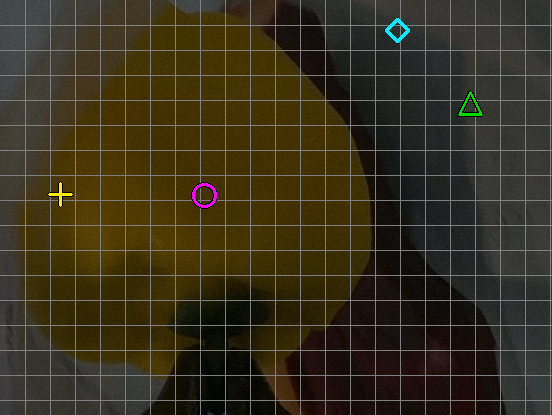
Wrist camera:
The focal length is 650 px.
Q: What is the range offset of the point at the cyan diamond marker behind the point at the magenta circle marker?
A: 12.9 centimeters.
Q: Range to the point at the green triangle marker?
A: 24.8 centimeters.
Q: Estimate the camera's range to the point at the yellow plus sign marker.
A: 12.5 centimeters.
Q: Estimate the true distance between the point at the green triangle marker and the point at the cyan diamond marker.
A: 3.9 centimeters.
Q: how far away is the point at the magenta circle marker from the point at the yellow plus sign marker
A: 2.8 centimeters.
